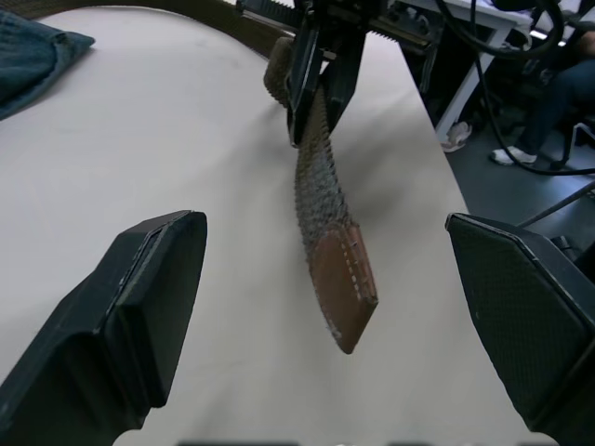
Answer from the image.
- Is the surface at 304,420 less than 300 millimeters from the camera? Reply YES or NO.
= YES.
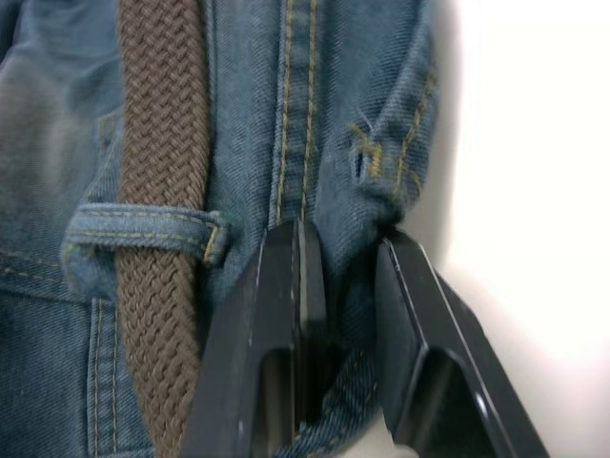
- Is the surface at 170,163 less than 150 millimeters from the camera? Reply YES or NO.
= YES.
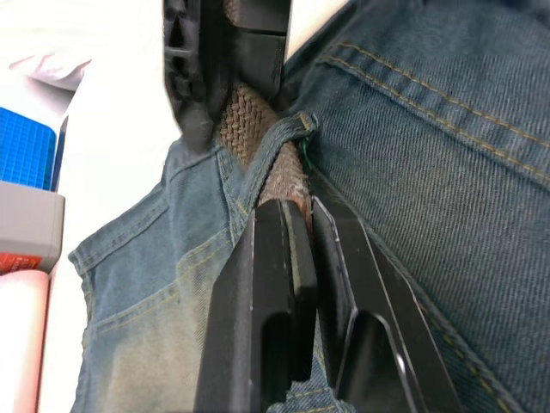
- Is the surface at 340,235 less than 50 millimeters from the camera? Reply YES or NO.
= NO.
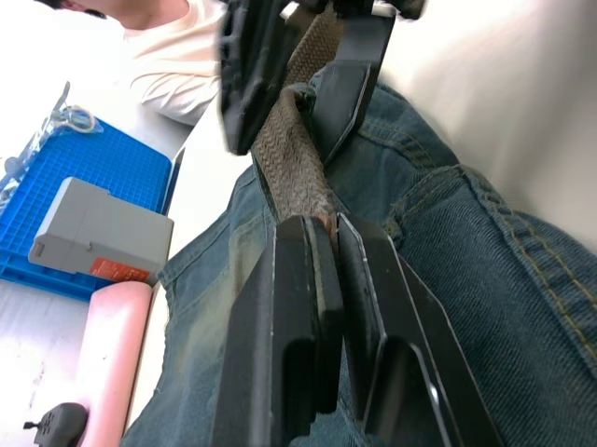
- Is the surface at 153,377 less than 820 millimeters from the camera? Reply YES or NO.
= YES.
